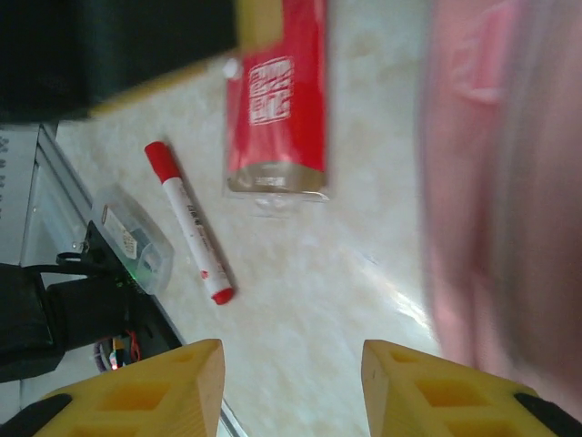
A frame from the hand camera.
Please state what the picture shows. The picture shows a pale tabletop holding a red item with white lettering, a red-and-white marker and a blurred pink object, with yellow gripper fingers in the foreground.
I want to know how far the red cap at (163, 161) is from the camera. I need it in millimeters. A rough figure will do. Maybe 287 millimetres.
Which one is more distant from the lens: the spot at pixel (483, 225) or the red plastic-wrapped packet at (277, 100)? The red plastic-wrapped packet at (277, 100) sits farther back.
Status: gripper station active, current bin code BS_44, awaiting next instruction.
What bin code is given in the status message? The bin code given is BS_44.
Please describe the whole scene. A pair of yellow gripper fingers reaches in from the bottom of the view above a pale, mottled surface. A red item with white lettering and a red-and-white marker lie on the surface, while a blurred pink, translucent object occupies the right side. A small clear plastic container and some dark equipment can be seen on the left.
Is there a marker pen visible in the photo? Yes, a marker pen is visible in the photo.
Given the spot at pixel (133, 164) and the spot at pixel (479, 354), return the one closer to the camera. The spot at pixel (479, 354), by the look of it.
